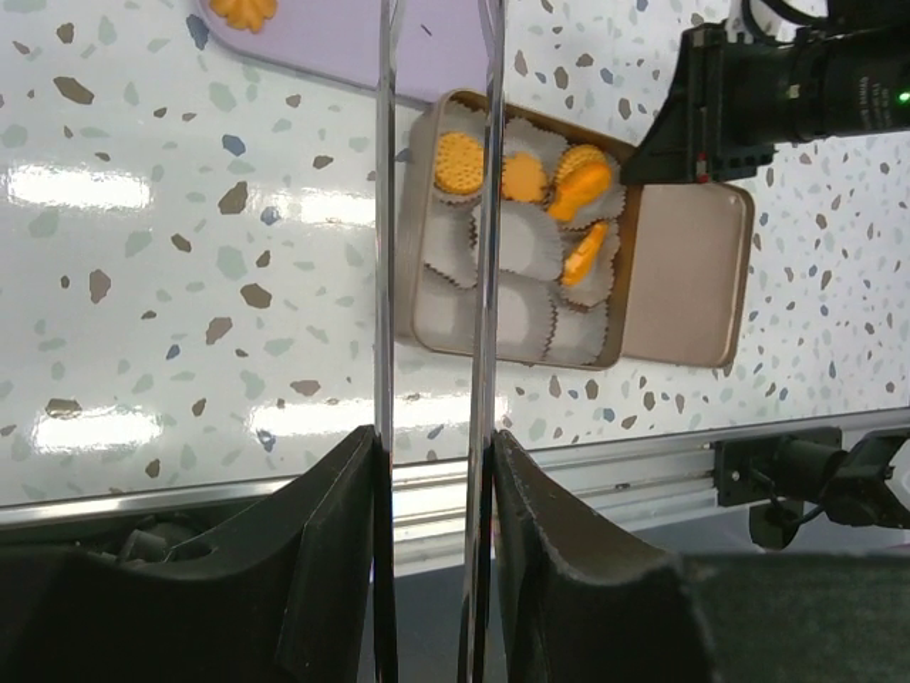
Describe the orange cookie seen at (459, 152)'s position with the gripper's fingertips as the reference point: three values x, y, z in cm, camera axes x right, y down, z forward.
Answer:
(0.5, -17.2, 27.7)
